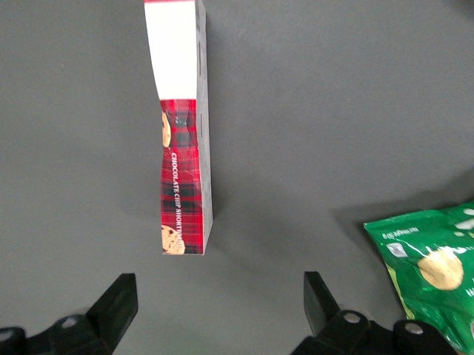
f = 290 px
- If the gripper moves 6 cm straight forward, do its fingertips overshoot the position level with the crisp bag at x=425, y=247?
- No.
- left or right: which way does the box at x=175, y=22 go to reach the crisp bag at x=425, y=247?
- Right.
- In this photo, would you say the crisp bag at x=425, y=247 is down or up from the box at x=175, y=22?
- Down.
